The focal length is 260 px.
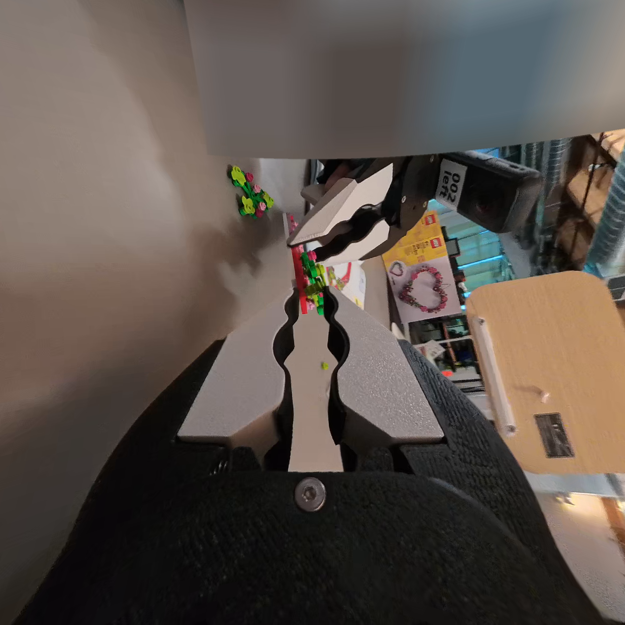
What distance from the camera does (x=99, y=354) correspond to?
11.3 cm

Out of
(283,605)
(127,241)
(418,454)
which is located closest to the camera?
(283,605)

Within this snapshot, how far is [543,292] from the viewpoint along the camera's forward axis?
50.2 centimetres

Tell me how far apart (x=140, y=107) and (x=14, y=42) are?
5.2 cm

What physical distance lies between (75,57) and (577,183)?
713.3cm

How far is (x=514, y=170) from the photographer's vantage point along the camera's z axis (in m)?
0.18

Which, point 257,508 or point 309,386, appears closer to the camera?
point 257,508

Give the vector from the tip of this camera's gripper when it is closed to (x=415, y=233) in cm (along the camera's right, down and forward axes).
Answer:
(23.9, -17.1, 45.6)

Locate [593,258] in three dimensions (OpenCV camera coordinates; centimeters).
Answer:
(375.1, -72.0, 350.3)

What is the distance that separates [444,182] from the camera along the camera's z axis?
23.7 centimetres

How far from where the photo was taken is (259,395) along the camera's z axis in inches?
2.94

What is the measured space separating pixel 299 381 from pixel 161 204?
0.17m

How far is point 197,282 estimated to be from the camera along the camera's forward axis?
165 mm

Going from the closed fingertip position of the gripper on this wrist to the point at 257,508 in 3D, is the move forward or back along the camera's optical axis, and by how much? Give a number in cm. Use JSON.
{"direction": "back", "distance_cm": 10.5}

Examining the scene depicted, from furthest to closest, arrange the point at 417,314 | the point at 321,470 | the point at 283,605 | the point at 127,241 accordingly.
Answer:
the point at 417,314
the point at 321,470
the point at 127,241
the point at 283,605

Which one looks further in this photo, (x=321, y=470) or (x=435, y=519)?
(x=321, y=470)

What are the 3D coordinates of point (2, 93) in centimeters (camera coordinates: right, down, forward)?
(-12.3, -8.7, 10.4)

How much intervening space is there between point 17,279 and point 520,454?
641mm

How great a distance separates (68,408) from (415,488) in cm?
12.4

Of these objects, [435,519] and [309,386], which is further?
[309,386]

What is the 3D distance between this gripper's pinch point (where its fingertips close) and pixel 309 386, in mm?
127

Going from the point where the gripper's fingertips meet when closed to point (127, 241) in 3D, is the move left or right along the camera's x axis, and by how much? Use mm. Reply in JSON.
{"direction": "left", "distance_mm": 94}

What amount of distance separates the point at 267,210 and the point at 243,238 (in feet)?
0.17

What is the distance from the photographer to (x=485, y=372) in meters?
0.49

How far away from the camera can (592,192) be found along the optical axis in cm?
453.7

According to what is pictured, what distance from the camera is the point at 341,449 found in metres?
0.27

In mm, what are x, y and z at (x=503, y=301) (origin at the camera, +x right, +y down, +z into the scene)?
(375, -22, 515)
